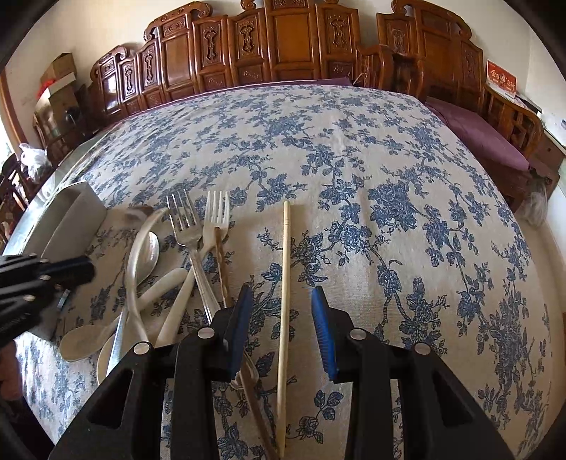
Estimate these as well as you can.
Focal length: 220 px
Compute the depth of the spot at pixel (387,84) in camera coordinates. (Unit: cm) Estimated at 47.7 cm.
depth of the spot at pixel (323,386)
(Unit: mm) Depth: 105 mm.
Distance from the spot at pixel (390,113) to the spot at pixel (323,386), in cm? That's roughly 43.2 cm.
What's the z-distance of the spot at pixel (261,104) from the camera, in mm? Around 382 mm.
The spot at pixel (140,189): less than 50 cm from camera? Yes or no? Yes
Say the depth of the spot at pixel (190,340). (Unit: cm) 6.9 cm.
